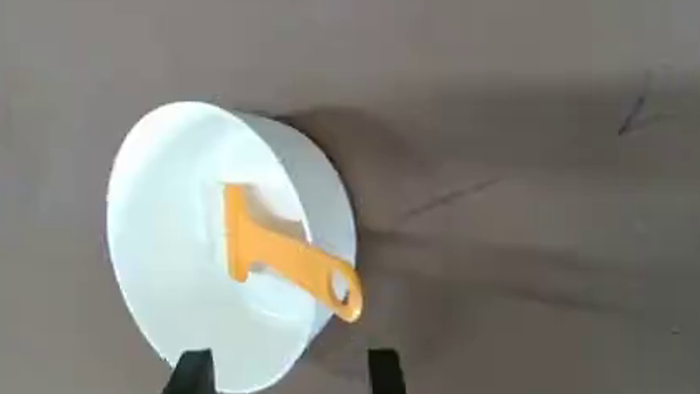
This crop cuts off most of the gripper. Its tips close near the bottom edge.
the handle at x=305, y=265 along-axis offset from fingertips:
0.071 meters
